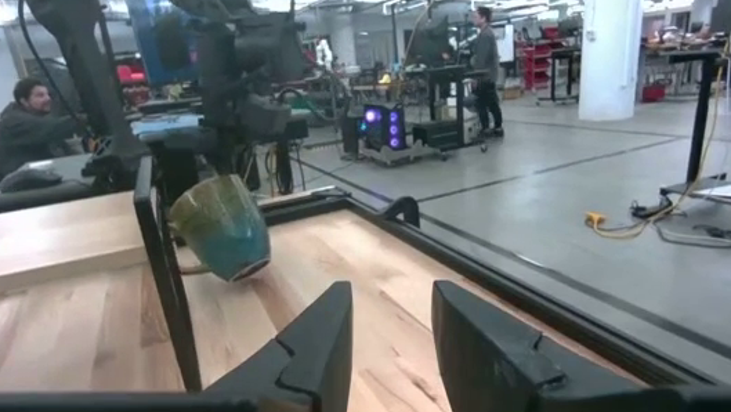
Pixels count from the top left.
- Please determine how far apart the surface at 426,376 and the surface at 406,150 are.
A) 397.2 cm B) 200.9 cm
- A)
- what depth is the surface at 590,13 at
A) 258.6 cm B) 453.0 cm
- B)
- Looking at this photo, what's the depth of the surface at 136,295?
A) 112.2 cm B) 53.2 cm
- B)
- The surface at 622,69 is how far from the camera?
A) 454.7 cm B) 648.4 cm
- A)
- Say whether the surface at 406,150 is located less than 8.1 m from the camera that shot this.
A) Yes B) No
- A)
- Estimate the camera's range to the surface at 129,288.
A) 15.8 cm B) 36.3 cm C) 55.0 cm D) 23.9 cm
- C)
